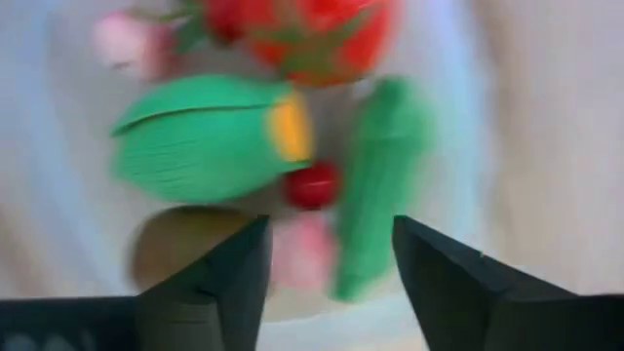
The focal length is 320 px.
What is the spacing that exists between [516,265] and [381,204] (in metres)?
0.089

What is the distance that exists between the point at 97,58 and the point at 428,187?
179 mm

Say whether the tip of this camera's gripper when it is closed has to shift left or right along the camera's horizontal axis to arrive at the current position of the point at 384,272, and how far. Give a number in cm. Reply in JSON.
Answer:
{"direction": "right", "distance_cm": 2.1}

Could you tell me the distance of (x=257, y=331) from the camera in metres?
0.086

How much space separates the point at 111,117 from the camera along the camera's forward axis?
0.168 metres

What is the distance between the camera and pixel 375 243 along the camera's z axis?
132mm

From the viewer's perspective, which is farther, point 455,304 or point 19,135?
point 19,135

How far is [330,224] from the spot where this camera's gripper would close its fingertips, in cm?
3.3

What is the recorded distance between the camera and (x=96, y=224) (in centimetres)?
18.8

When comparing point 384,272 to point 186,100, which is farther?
point 384,272

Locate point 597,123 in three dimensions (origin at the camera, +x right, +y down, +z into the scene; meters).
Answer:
(0.127, -0.022, 0.139)

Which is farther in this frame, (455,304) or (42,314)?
(455,304)

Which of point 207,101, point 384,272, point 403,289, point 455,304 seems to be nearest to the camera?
point 455,304

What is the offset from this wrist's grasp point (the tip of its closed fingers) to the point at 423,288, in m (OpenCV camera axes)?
(0.020, 0.012, -0.025)

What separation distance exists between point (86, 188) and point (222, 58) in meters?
0.117

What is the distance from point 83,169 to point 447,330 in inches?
7.75

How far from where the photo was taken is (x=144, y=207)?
18.0 centimetres

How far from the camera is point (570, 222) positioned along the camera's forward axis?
151mm

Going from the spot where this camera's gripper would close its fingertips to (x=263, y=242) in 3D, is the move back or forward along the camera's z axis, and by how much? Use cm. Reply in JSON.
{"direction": "back", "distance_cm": 2.1}

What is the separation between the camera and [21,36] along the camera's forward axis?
0.165 m

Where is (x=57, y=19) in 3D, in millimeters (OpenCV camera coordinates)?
(-128, -78, 159)

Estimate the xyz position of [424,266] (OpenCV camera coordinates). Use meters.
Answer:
(0.030, 0.024, 0.084)

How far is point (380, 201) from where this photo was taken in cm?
13.0

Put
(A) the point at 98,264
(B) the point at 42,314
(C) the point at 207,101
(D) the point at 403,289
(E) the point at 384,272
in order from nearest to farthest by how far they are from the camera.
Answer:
(B) the point at 42,314 → (C) the point at 207,101 → (E) the point at 384,272 → (D) the point at 403,289 → (A) the point at 98,264

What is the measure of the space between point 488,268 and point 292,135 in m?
0.073

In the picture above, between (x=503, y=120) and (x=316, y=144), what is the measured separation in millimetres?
86

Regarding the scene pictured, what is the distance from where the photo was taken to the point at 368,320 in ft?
0.590
